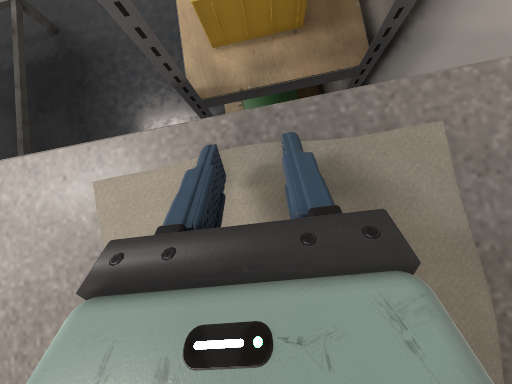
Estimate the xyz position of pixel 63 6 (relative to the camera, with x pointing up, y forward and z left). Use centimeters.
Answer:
(112.9, 127.5, 117.2)

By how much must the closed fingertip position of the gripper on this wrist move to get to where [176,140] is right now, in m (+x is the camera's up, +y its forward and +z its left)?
(0.021, 0.038, 0.069)

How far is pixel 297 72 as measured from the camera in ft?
1.629

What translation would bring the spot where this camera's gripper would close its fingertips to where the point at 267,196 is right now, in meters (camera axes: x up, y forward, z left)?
(-0.030, 0.024, -0.012)

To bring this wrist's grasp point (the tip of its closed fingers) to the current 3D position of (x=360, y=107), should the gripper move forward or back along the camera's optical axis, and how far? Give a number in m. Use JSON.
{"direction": "forward", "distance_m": 0.022}

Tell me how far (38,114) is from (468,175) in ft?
6.079

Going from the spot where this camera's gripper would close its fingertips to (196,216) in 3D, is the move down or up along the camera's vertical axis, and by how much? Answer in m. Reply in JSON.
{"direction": "down", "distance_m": 0.037}

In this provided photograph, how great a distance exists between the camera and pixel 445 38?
311mm

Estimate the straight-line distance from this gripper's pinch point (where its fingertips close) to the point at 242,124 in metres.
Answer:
0.047

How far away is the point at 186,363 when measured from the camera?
42 millimetres

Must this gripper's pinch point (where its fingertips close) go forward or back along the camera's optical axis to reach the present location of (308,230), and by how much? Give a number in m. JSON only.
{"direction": "back", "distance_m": 0.088}

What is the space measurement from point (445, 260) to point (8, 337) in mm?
379

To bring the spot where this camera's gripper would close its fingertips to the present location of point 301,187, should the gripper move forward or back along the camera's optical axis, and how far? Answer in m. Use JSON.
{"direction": "back", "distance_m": 0.056}

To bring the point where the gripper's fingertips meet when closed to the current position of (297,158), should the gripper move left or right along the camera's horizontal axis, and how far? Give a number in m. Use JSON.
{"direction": "right", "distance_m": 0.025}

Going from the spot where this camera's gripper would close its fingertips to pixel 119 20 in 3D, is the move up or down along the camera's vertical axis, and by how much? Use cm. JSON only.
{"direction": "up", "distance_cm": 21.2}

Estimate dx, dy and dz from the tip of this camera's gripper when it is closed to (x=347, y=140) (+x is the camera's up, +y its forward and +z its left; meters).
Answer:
(0.016, 0.019, -0.077)

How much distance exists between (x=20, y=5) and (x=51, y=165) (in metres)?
1.671

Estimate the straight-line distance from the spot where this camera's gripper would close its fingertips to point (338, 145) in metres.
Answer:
0.074

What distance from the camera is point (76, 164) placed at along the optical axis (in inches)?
7.81

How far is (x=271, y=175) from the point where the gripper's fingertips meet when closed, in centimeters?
3.1
